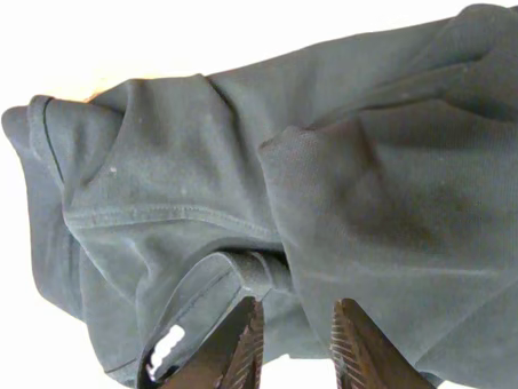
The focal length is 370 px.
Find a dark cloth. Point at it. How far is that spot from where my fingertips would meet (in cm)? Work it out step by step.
Where the fingertips would meet: pixel (295, 317), depth ≈ 9.5 cm
Dark cloth: pixel (395, 158), depth ≈ 14.5 cm
Forward = object depth - fingertip depth = 14.5 - 9.5 = 5.0 cm
Right of the fingertips ≈ 3.9 cm
Down from the fingertips ≈ -4.4 cm
Total distance = sqrt(forward^2 + right^2 + down^2) = sqrt(5.0^2 + 3.9^2 + (-4.4)^2) = 7.7 cm
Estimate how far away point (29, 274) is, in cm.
31.1
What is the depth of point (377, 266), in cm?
14.5
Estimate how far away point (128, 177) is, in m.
0.176
